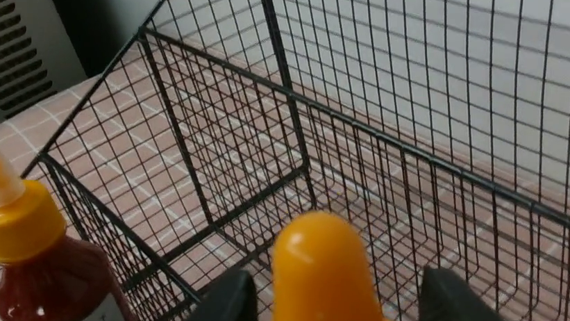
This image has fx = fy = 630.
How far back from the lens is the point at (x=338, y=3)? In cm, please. 51.5 cm
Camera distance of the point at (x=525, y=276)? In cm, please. 40.1 cm
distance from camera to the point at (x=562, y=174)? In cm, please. 44.9 cm
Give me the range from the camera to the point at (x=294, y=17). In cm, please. 57.7 cm
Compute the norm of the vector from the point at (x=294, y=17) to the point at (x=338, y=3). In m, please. 0.071 m
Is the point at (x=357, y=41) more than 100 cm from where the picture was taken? no
